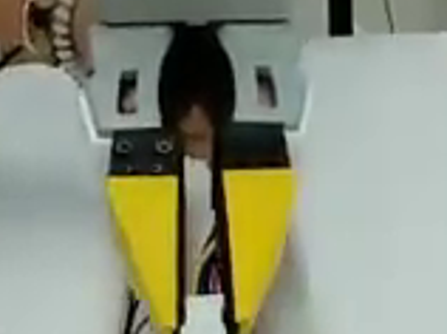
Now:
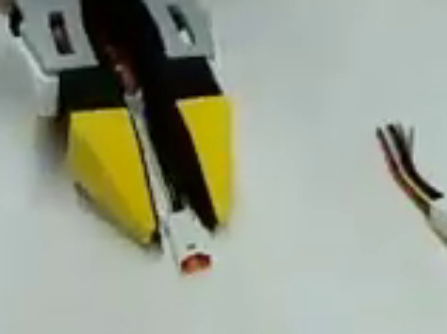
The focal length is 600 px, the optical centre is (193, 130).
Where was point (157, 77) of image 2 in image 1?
moved
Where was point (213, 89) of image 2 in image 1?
moved
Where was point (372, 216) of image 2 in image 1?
out of view
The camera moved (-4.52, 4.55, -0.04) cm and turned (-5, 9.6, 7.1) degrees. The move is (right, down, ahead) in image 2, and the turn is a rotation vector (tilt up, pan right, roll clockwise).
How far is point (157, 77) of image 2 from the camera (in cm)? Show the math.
Match in image 1: it moved, so can't triangulate
Estimated depth ≈ 23.2 cm
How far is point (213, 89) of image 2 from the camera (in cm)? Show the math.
Match in image 1: it moved, so can't triangulate
Estimated depth ≈ 22.8 cm
